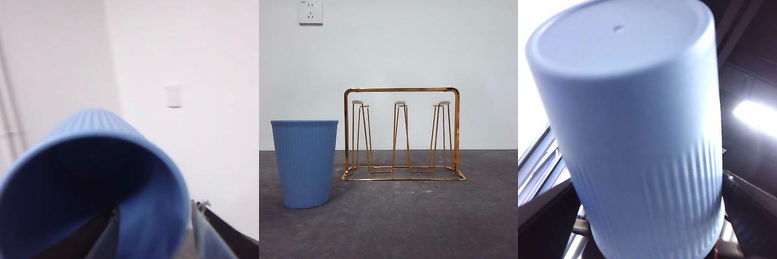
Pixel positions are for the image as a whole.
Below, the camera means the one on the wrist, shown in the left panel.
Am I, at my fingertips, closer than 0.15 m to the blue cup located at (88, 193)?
Yes
